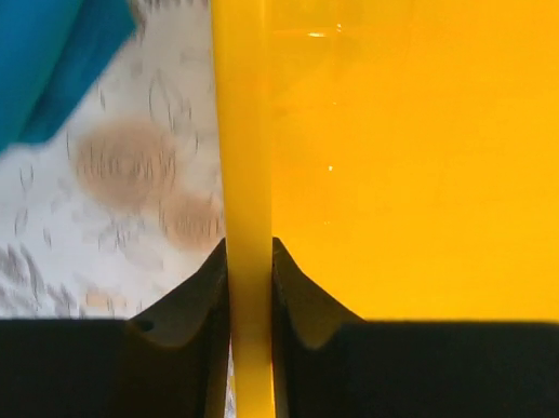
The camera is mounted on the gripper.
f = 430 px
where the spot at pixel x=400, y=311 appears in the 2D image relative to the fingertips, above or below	Below
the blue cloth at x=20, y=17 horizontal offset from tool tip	Left by 6.2 cm
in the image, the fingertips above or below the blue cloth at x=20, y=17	Below
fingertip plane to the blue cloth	2.7 cm
